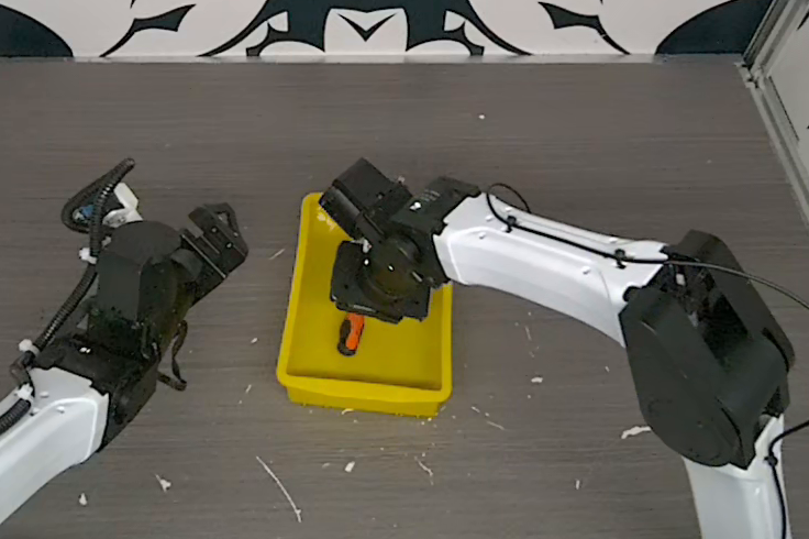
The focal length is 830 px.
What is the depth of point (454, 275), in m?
0.68
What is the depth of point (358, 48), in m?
1.26
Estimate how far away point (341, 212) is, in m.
0.78
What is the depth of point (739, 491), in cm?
56.5
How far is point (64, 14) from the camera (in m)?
1.22
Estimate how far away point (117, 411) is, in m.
0.63
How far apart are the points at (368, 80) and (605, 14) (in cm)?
36.0
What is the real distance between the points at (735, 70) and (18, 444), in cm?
112.2
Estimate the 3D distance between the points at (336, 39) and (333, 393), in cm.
57.7
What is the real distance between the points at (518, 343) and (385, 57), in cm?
47.6
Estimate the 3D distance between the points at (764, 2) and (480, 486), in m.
0.81
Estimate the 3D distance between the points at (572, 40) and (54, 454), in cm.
96.3
